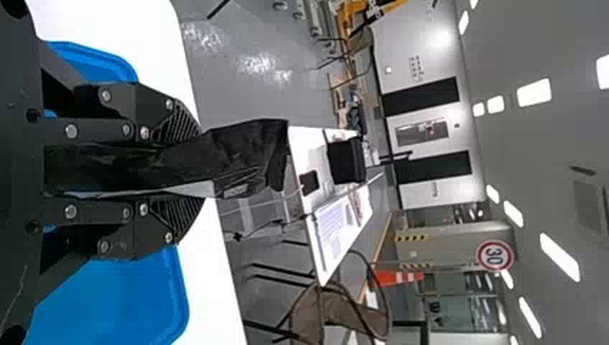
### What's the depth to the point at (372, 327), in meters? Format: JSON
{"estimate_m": 1.887}

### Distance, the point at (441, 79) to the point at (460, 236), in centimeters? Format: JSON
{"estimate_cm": 402.6}

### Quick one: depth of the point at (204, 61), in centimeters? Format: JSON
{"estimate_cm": 201.7}

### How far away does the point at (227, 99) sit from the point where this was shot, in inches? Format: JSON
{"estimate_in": 85.1}

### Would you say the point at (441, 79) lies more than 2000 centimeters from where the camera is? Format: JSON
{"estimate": false}

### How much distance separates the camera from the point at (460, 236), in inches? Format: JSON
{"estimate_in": 283.8}

